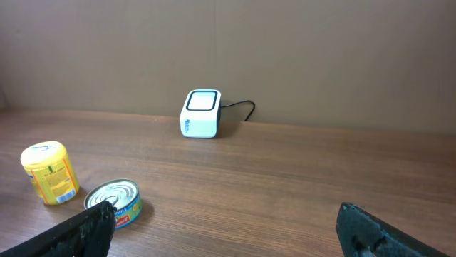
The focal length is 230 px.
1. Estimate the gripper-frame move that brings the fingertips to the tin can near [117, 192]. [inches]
Left 6.3 in / down 6.2 in / forward 7.7 in.
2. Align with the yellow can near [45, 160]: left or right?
Left.
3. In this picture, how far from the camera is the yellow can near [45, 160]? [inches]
13.2 in.
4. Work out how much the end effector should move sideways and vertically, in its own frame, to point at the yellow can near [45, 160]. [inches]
Left 10.5 in / down 4.4 in.
